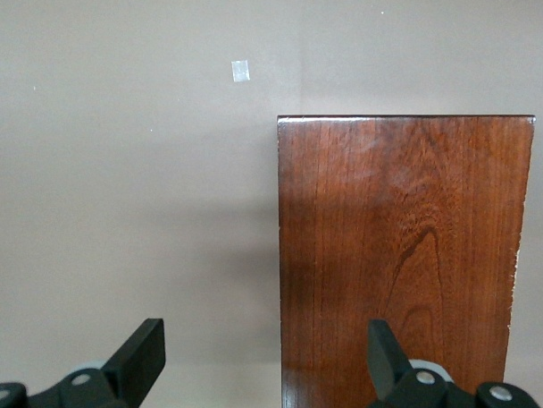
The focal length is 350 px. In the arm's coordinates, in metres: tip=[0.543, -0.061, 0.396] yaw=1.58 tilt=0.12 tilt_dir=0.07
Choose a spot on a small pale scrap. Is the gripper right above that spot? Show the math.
Small pale scrap: pixel (241, 74)
Going straight down, the gripper lands at: (276, 218)
Gap right in the picture ≈ -0.055 m
Gap up in the picture ≈ 0.169 m
Picture right, in the arm's axes = (cos(yaw), sin(yaw)) = (cos(1.58), sin(1.58)) = (-0.009, 1.000)
Picture up, in the arm's axes = (-sin(yaw), cos(yaw)) = (-1.000, -0.009)
Move = gap right × picture right + gap up × picture up = -0.055 × (-0.009, 1.000) + 0.169 × (-1.000, -0.009) = (-0.169, -0.057) m
New position = tip + move = (0.543, -0.061) + (-0.169, -0.057) = (0.374, -0.118) m
Distance to move = √((-0.169)² + (-0.057)²) = 0.178 m
Lined up (within 0.02 m)? 0.178 ≥ 0.02, so no
